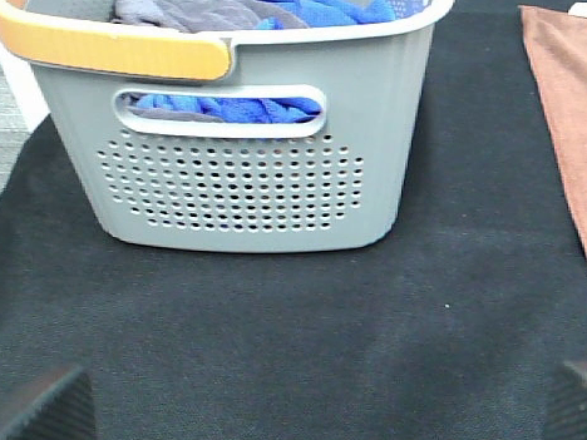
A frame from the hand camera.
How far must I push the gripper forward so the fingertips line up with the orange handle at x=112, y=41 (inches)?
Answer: 9.9 inches.
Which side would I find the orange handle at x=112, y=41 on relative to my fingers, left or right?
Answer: Left.
